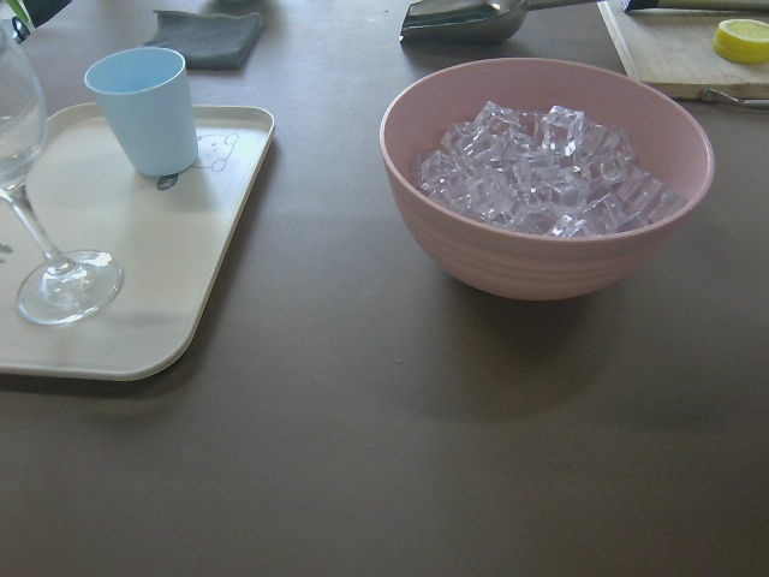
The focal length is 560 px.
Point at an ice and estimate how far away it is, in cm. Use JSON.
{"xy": [554, 173], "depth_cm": 39.3}
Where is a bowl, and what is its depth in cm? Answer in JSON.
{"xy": [500, 261], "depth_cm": 33.0}
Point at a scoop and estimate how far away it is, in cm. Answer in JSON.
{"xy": [452, 21], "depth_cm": 65.4}
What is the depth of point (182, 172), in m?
0.495
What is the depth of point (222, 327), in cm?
38.1
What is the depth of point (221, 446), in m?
0.322
